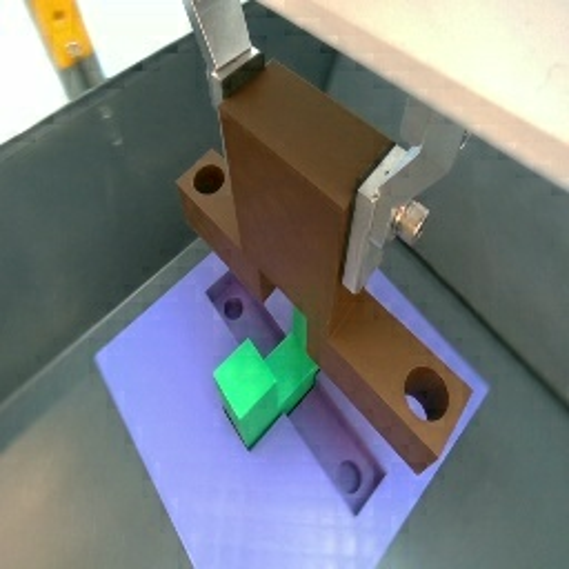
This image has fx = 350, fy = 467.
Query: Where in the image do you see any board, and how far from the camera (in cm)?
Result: 192,434, 26.1 centimetres
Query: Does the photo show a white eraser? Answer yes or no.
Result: no
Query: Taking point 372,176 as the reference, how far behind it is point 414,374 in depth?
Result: 5.4 centimetres
